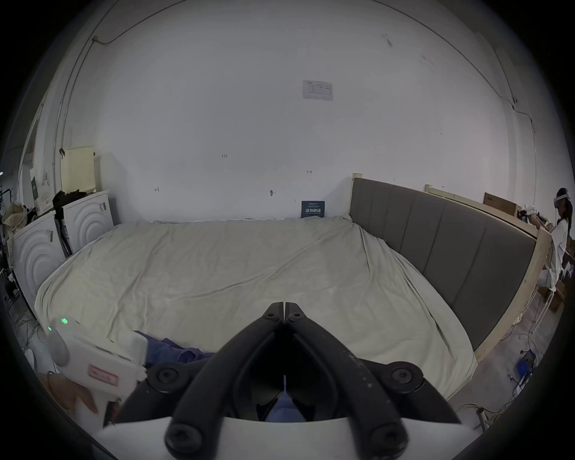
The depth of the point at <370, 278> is fifty-one centimetres.
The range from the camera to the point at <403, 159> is one hundred fourteen centimetres.
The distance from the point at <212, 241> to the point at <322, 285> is fifty-eight centimetres.
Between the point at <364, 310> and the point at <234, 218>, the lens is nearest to the point at <364, 310>.
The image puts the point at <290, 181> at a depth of one hundred eighteen centimetres.
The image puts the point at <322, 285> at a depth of fifty centimetres.
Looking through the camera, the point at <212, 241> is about eighty centimetres away.
